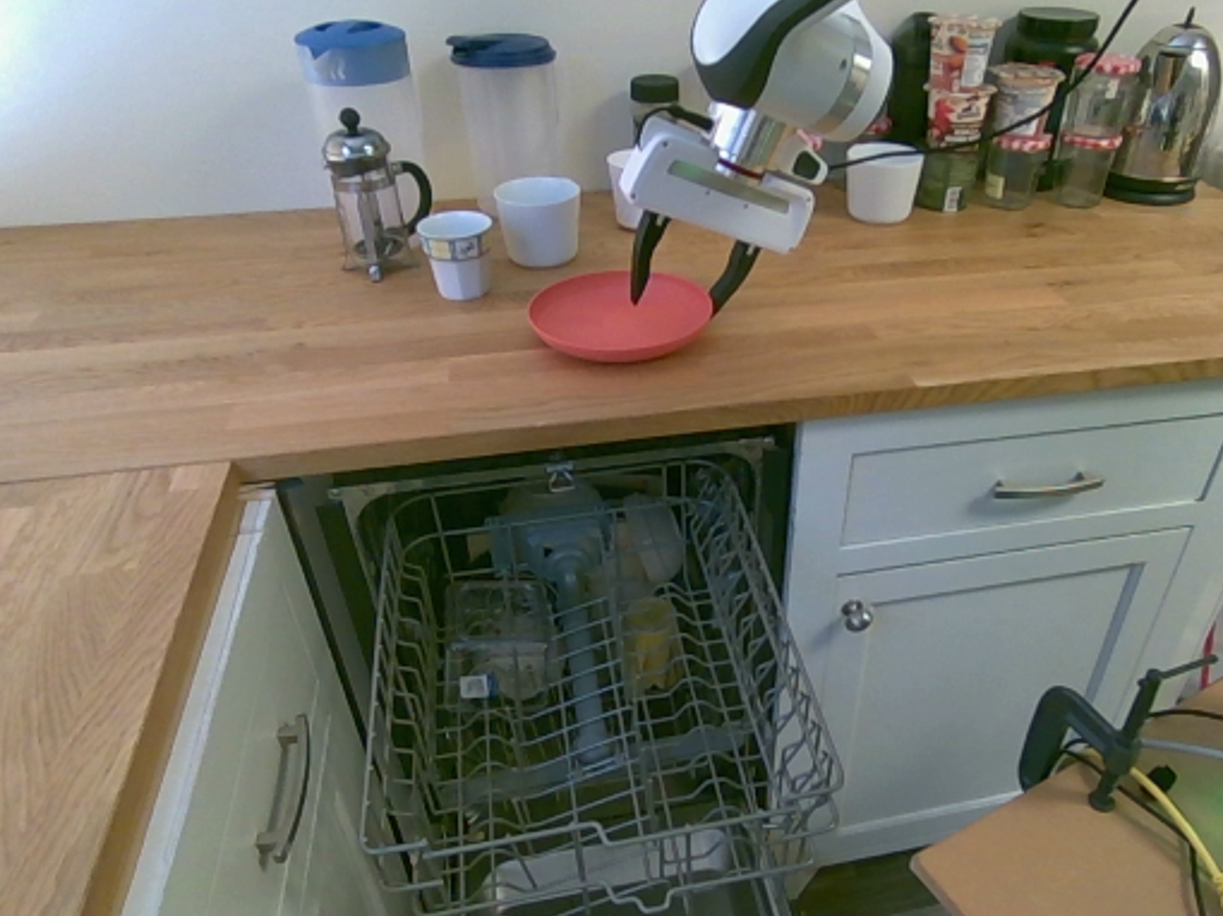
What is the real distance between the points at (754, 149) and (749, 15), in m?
0.170
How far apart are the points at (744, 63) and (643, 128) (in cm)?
17.0
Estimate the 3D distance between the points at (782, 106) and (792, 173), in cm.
14.7
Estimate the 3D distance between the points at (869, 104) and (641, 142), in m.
0.218
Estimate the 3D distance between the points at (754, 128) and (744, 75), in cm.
13.6
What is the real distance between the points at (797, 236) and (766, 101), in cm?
22.3
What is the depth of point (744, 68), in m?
0.736
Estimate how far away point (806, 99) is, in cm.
77.5
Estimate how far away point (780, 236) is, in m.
0.979
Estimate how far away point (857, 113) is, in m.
0.800
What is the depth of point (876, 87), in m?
0.791
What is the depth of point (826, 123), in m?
0.804
